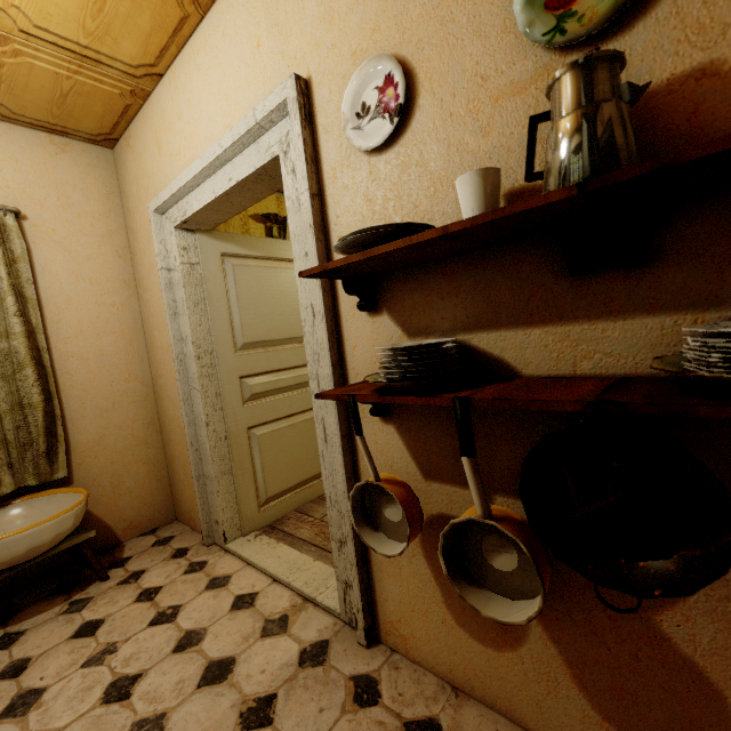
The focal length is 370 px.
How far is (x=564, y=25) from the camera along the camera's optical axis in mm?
835

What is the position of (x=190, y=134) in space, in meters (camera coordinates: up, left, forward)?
(1.27, 0.96, 2.00)

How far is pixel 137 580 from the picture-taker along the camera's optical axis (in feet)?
7.30

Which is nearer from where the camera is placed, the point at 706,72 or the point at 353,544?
the point at 706,72

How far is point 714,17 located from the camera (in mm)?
699

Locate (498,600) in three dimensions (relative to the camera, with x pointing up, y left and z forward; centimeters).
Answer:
(-63, -36, 98)

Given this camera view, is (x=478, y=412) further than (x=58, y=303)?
No

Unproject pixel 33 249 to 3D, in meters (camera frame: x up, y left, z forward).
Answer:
(0.76, 2.18, 2.40)

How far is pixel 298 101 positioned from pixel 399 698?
7.31ft

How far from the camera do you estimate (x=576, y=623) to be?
3.38 ft

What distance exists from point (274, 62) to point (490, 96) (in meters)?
1.02

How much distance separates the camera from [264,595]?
6.43ft

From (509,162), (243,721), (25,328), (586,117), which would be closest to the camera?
(586,117)

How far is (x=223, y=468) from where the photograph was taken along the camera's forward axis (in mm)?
2463

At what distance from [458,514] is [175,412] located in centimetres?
226

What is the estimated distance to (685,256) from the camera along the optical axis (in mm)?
773

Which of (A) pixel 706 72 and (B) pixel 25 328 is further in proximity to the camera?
(B) pixel 25 328

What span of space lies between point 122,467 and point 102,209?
6.30 ft

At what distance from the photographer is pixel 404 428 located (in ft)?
4.35

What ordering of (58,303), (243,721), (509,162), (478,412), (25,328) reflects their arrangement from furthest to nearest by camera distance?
(58,303), (25,328), (243,721), (478,412), (509,162)

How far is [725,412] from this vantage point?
0.56m

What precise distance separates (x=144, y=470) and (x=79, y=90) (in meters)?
2.52

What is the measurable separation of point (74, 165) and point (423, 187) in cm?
279
